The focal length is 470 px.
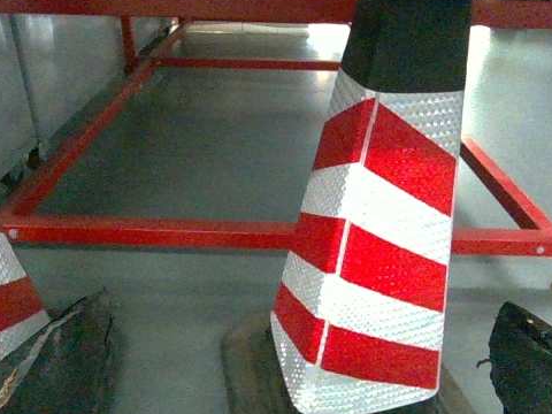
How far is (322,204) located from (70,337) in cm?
46.6

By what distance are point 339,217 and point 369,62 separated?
159 mm

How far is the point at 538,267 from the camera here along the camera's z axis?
3.468 ft

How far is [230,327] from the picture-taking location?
84.7cm

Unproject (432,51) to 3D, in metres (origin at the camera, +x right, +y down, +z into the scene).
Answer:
(0.146, -0.145, 0.438)

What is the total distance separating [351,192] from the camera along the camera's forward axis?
483mm

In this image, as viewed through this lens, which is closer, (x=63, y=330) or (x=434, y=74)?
(x=63, y=330)

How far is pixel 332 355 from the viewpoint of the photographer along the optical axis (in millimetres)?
561

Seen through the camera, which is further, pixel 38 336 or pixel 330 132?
pixel 330 132

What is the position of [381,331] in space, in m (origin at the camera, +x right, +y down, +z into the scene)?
(0.126, 0.150, 0.560)

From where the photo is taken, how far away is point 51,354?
7.7 cm

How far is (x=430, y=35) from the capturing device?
0.43 m

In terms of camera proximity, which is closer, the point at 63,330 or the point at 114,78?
the point at 63,330

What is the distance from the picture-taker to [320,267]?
545mm

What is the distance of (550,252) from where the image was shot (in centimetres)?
90.9

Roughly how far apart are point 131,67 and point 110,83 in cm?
20.9

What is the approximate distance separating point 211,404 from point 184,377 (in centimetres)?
6.8

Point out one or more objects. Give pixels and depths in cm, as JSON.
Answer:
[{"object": "red-and-white striped traffic cone", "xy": [372, 238], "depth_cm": 50.3}]
